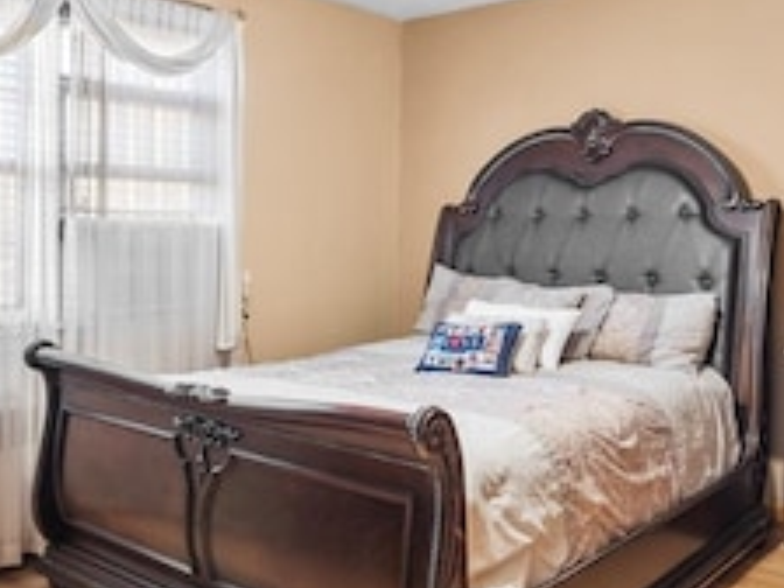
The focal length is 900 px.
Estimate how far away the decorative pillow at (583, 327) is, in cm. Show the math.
Edge pixels: (582, 285), (582, 358)
True span: about 31.7 cm
Apparent span = 358 - 285 = 73 px
Depth = focal length * true span / apparent span = 900 * 31.7 / 73 = 390.8 cm
